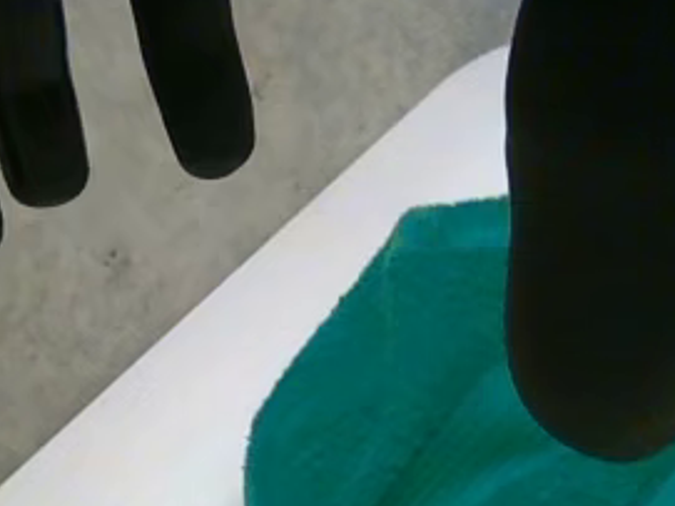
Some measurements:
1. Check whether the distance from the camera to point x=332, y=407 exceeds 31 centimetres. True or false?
True
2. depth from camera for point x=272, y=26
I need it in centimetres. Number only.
85.3
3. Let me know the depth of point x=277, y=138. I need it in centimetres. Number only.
84.9
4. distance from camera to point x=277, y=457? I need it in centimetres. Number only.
40.6
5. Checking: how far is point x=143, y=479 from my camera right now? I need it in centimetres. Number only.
54.6
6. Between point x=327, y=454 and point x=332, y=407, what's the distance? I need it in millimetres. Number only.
20
